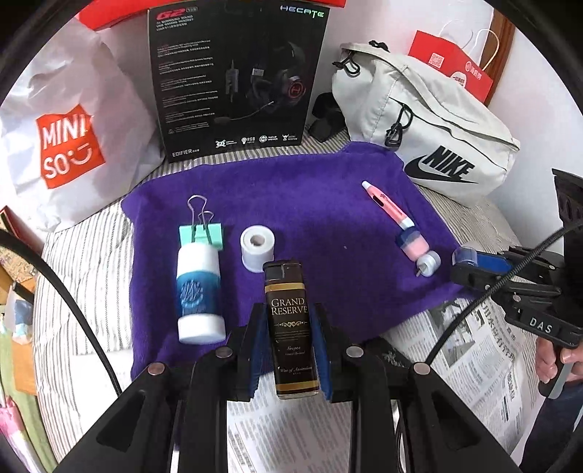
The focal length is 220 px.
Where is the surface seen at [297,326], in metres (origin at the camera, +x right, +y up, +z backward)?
(0.005, -0.039, -0.115)

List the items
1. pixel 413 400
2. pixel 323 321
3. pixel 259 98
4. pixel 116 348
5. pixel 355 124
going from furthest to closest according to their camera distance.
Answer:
pixel 355 124, pixel 259 98, pixel 116 348, pixel 323 321, pixel 413 400

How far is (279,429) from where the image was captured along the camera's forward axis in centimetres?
13.6

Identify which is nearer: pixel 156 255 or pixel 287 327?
pixel 287 327

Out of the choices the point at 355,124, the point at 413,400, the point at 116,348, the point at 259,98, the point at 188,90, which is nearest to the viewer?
the point at 413,400

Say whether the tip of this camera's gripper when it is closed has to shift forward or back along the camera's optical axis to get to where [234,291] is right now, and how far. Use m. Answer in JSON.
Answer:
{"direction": "forward", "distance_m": 0.058}

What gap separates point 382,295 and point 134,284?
224 mm

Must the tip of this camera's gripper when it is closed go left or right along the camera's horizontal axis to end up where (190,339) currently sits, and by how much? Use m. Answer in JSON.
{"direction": "left", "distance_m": 0.069}

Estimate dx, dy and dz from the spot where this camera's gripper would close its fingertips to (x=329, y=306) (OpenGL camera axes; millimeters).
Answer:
(37, -13, -62)

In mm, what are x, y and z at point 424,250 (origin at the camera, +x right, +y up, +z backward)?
(154, 2, -218)

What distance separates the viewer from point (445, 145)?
0.240 meters

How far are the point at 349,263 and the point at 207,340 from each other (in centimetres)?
15.0

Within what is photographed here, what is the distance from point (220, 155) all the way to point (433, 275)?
1.075 feet

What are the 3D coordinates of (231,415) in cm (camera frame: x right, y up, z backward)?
(-4.4, -12.8, -13.7)

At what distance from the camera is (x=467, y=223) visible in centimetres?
29.7

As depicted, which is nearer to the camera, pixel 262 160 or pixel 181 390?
pixel 181 390

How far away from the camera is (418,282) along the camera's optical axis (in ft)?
0.706

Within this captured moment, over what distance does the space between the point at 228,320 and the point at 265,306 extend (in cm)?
7.2

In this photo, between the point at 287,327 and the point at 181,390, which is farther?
the point at 287,327

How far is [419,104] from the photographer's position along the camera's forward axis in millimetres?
224

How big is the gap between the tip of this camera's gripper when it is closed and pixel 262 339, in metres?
0.035

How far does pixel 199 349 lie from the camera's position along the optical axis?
0.509 feet

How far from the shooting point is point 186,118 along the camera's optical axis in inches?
9.04

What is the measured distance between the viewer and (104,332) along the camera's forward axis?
15.1cm

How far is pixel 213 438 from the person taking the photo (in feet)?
0.133

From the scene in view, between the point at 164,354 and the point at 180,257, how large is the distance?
0.254 feet

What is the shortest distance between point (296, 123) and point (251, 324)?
0.301m
